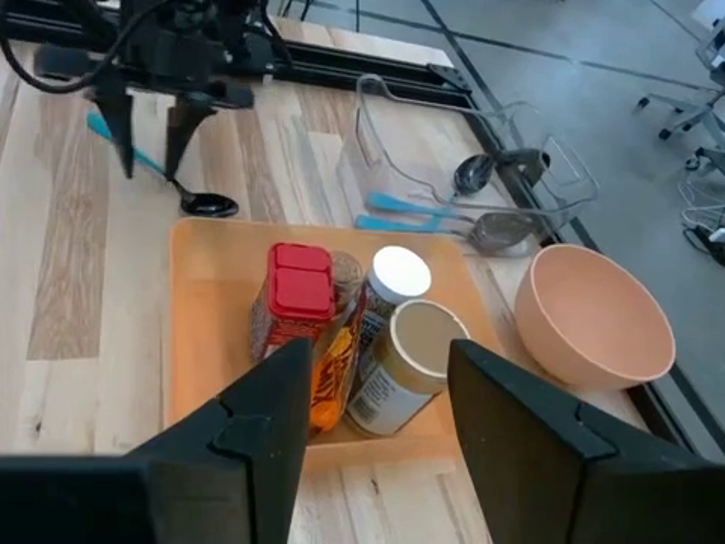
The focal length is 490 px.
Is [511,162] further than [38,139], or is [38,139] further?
[511,162]

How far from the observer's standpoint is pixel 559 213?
22.02 inches

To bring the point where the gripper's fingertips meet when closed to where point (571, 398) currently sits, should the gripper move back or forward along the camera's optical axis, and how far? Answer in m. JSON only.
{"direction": "back", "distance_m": 0.031}

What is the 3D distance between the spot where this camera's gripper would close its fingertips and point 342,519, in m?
0.278

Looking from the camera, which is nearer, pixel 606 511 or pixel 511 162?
pixel 606 511

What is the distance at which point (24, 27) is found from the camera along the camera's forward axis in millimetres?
533

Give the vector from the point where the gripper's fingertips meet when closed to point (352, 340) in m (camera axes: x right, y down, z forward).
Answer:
(-0.011, 0.028, 0.225)

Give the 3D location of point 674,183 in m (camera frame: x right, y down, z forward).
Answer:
(1.872, -0.531, 3.055)

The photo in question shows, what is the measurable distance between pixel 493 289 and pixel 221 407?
50.6cm

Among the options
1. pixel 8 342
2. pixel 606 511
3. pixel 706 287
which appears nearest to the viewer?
pixel 606 511

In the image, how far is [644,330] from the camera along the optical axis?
49.1 cm

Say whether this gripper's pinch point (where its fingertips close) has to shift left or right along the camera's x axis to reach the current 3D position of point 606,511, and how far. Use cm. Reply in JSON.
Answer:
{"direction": "right", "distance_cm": 2.3}

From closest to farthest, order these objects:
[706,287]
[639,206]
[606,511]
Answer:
[606,511] → [706,287] → [639,206]

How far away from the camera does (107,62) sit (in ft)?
1.255

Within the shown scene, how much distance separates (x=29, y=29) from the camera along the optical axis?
535mm

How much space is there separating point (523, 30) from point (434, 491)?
430.6 centimetres

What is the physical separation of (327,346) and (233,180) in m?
0.236

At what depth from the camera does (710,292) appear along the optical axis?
2.433 metres

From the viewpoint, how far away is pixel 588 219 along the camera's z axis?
2492mm

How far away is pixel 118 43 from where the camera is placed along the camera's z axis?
1.263 feet

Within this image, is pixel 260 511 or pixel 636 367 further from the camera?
pixel 636 367

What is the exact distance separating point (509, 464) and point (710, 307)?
276.9 cm

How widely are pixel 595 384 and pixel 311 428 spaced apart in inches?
10.33

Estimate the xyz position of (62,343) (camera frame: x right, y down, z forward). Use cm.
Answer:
(-21.9, 5.2, 34.6)

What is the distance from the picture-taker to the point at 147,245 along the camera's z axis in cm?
42.5

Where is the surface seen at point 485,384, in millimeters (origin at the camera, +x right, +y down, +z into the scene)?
(21, 20, 87)

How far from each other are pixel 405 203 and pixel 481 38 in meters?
3.492
